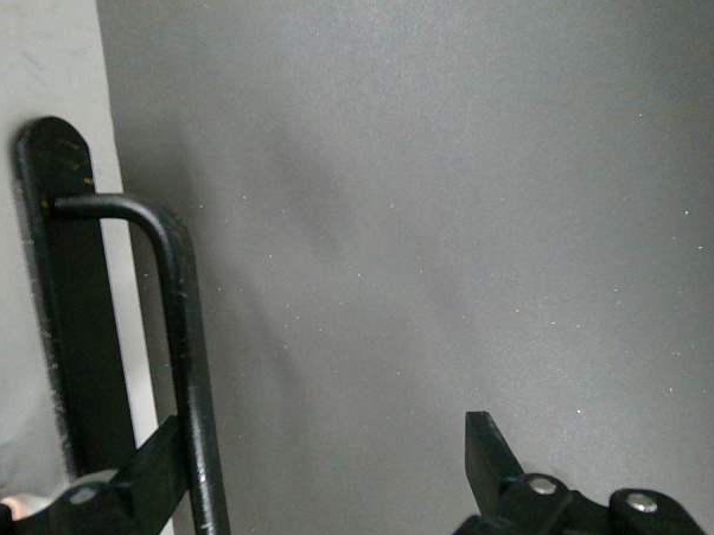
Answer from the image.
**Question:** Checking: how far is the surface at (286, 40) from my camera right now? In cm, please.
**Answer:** 25.8 centimetres

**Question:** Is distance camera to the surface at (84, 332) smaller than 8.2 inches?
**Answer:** yes

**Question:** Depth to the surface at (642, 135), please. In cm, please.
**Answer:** 25.8 centimetres

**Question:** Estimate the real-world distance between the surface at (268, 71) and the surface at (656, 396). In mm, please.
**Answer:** 305 millimetres

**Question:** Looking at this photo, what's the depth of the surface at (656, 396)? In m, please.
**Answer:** 0.282 metres

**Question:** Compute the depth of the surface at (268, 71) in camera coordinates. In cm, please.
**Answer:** 26.1 centimetres

